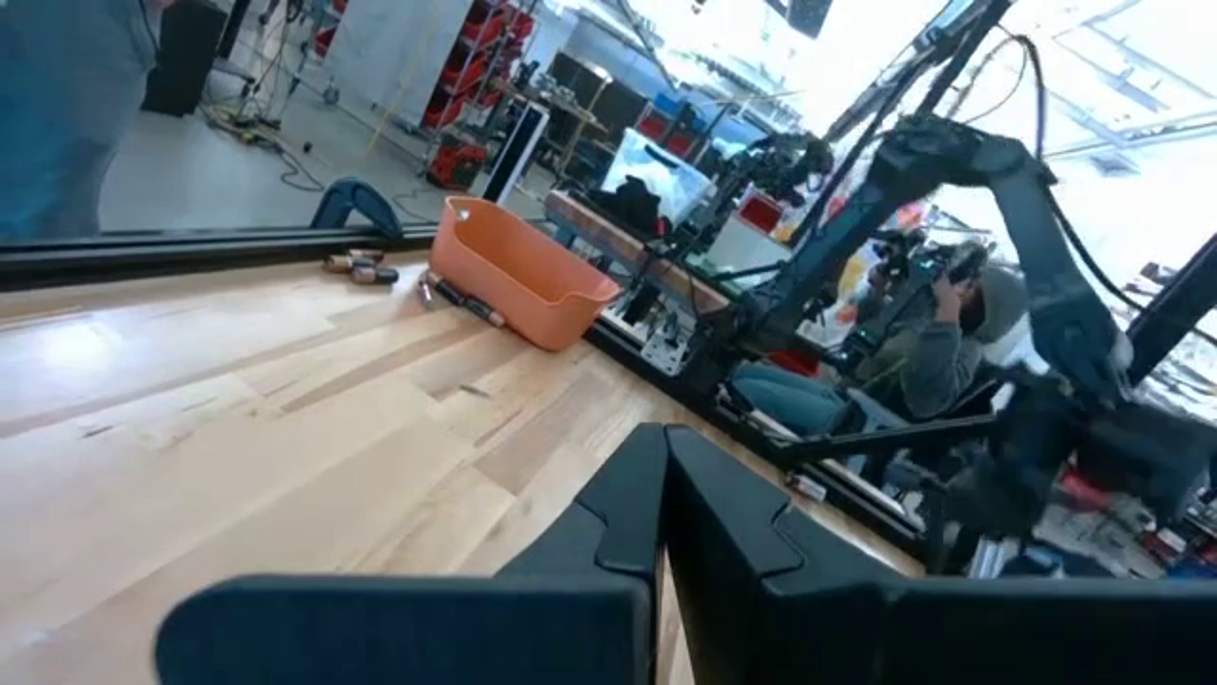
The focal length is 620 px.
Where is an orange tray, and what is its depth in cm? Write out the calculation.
Location: (542, 307)
Edges: (441, 220), (591, 324)
Span in the image = sqrt((591 - 441)**2 + (324 - 220)**2) = 183 px
Real span ~ 19.3 cm
Depth = focal length * real span / span in the image = 620 * 19.3 / 183 = 65.4 cm
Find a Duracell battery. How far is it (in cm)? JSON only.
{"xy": [366, 274], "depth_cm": 56.3}
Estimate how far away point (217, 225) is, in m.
2.483
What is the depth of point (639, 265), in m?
1.815
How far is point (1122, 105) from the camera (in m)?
3.830
